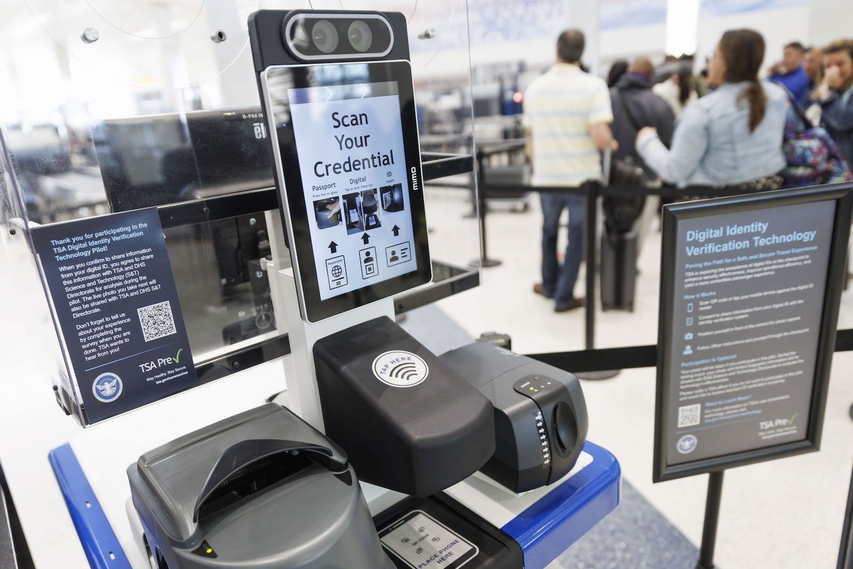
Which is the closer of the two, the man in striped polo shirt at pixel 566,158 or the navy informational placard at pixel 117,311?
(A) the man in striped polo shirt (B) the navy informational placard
(B) the navy informational placard

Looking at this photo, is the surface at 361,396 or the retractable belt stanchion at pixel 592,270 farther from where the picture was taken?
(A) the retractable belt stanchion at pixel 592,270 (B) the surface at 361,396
(A) the retractable belt stanchion at pixel 592,270

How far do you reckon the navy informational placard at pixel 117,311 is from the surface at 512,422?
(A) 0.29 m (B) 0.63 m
(B) 0.63 m

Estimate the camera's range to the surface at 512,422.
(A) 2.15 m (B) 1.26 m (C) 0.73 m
(B) 1.26 m

